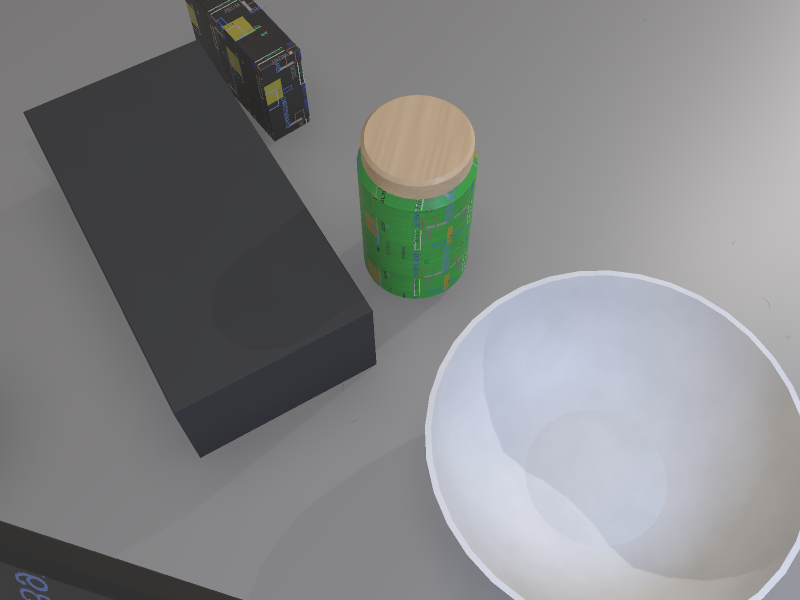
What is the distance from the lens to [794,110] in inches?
24.51

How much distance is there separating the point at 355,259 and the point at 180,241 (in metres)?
0.117

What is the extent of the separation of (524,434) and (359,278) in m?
0.139

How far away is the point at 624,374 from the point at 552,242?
101mm

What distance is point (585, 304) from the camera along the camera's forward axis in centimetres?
50.4

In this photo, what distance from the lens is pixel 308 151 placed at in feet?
1.998

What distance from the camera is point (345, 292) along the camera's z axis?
48.0cm

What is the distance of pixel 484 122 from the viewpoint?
619 millimetres

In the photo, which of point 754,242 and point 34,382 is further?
point 754,242

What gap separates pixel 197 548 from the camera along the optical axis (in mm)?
486

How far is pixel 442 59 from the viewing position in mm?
646

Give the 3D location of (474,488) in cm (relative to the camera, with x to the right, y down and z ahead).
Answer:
(3.9, 9.8, 47.8)

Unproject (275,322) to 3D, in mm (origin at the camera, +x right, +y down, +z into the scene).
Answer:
(-64, 12, 472)

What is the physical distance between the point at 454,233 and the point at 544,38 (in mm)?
228

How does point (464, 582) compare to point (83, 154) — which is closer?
point (464, 582)

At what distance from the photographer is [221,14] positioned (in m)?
0.573

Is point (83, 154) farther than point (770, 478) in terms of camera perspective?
Yes
